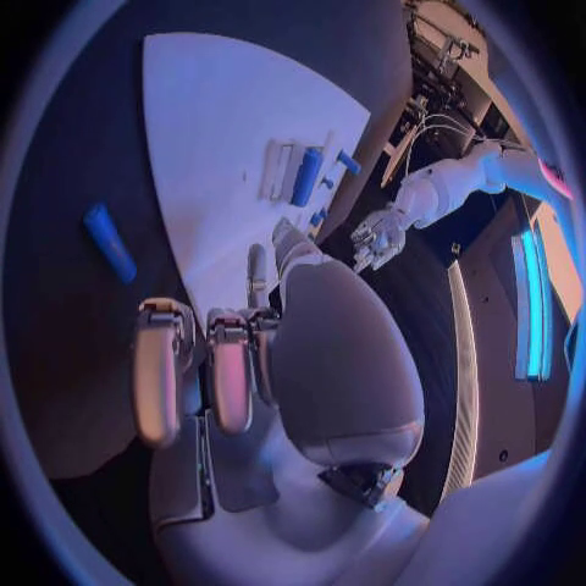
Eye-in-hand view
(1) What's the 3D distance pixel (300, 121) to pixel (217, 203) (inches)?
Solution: That's roughly 4.6 in.
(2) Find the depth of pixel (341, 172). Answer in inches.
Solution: I'd say 12.7 in.
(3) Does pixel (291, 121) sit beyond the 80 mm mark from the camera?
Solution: yes
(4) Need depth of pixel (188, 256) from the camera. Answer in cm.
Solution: It's roughly 14.1 cm from the lens.
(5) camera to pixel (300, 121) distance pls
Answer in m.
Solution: 0.143 m or so.
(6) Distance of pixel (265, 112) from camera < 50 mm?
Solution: no
